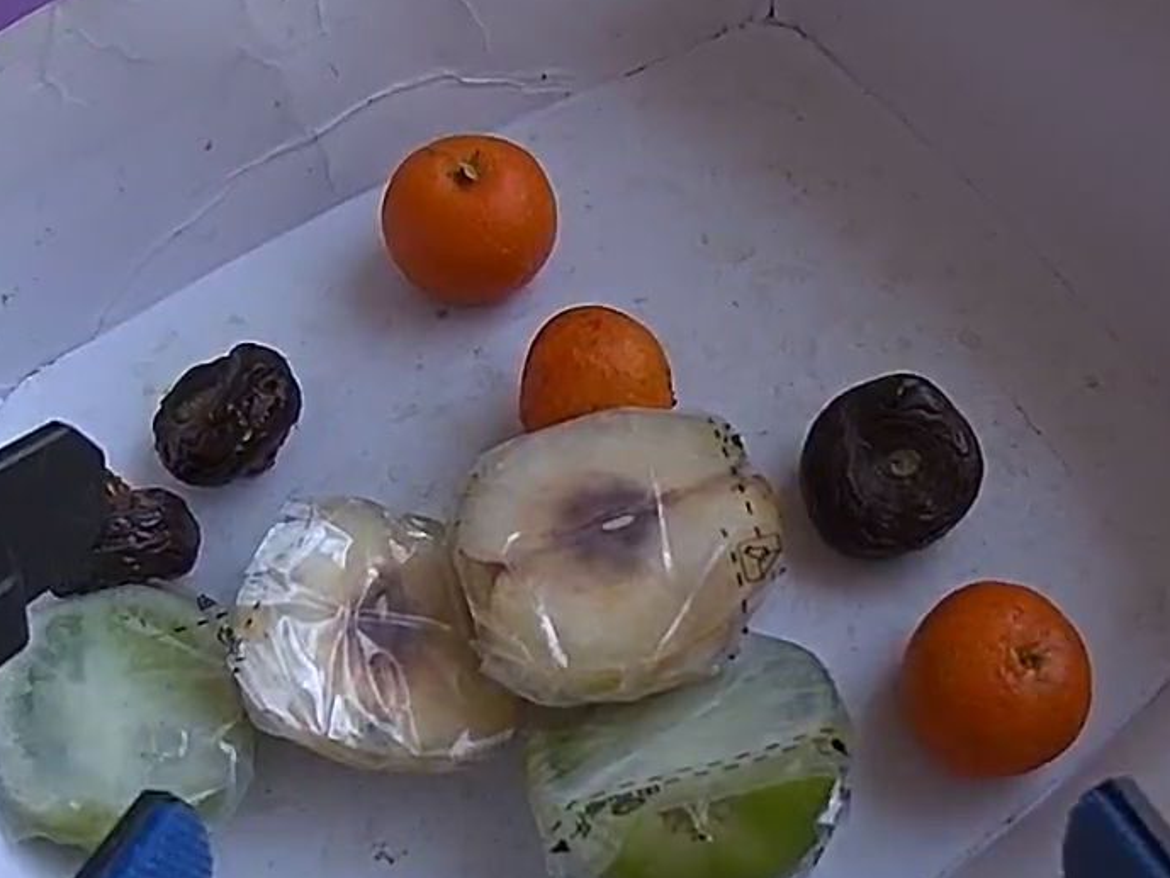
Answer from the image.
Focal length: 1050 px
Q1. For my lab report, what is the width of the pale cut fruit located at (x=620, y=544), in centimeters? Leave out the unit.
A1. 6.1

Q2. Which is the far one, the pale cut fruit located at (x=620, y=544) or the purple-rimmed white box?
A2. purple-rimmed white box

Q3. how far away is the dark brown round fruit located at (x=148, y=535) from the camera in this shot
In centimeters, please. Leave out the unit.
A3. 21.5

